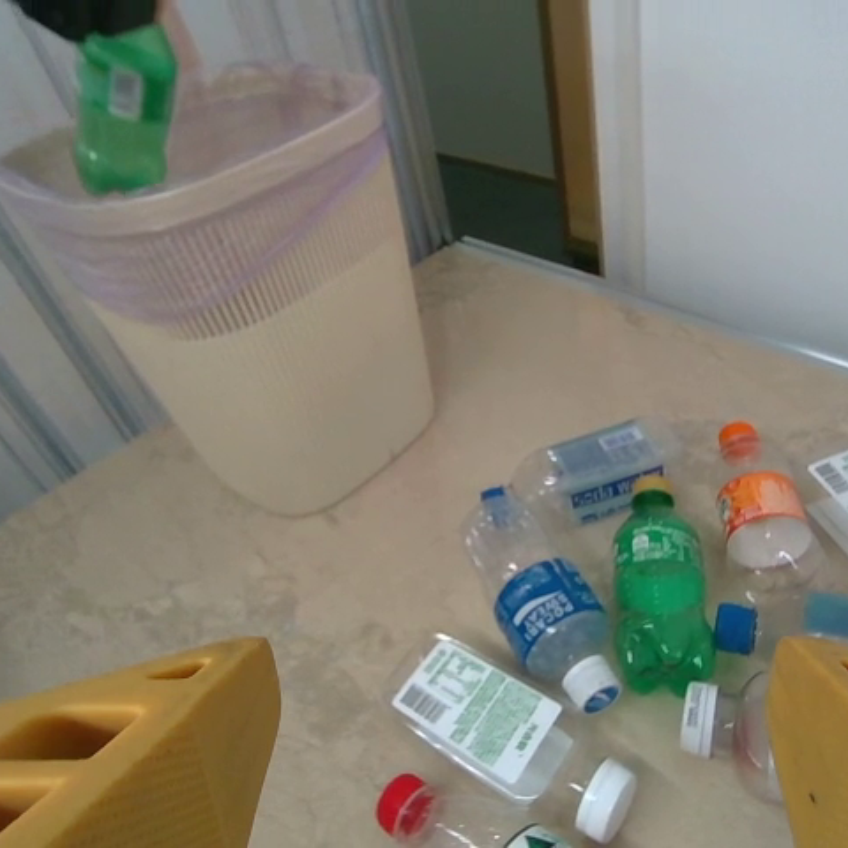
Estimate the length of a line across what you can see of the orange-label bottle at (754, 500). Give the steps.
True size ≈ 5.1 cm
Opposite edges: (723, 508), (795, 492)
Apparent size = √((795 - 723)² + (508 - 492)²) = 74 px
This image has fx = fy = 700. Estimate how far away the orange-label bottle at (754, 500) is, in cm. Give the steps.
Distance = focal length · true size / apparent size = 700 · 5.1 / 74 = 48.2 cm
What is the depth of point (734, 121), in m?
0.692
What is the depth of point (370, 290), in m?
0.540
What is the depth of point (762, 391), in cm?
65.0
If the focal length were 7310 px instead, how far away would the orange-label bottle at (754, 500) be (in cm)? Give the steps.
Distance = focal length · true size / apparent size = 7310 · 5.1 / 74 = 503.8 cm
